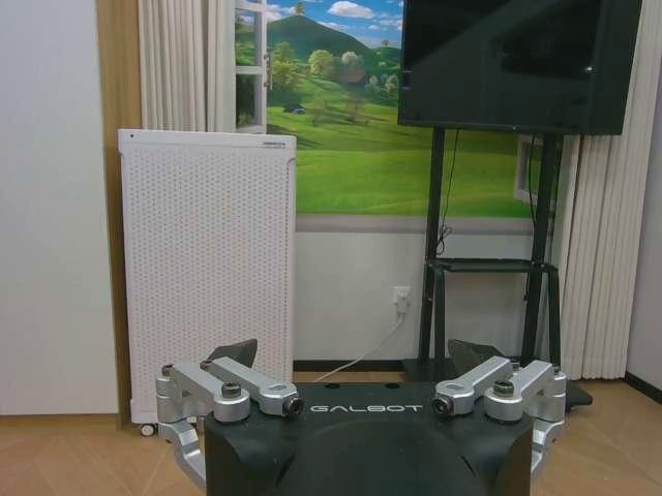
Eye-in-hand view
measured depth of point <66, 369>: 1408 millimeters
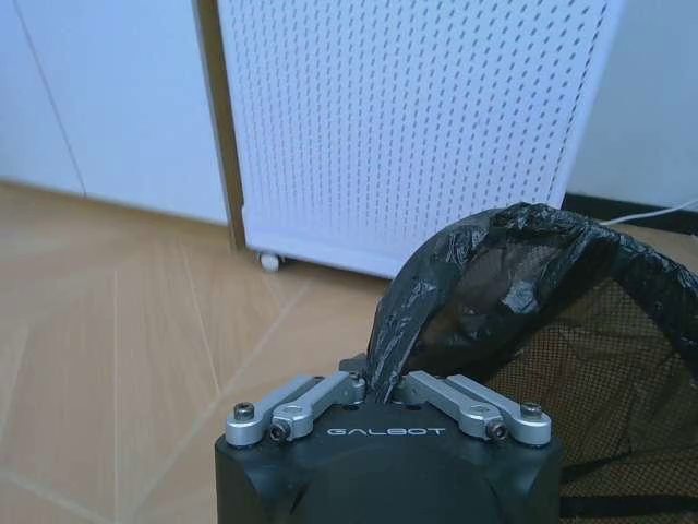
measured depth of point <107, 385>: 643 millimeters
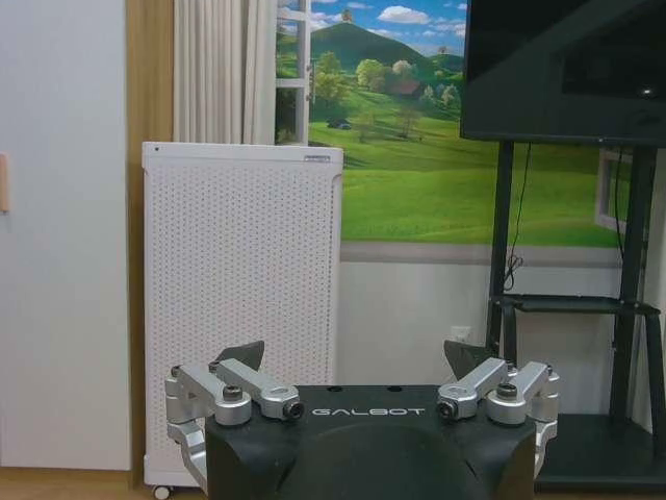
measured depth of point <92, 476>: 1304 millimeters
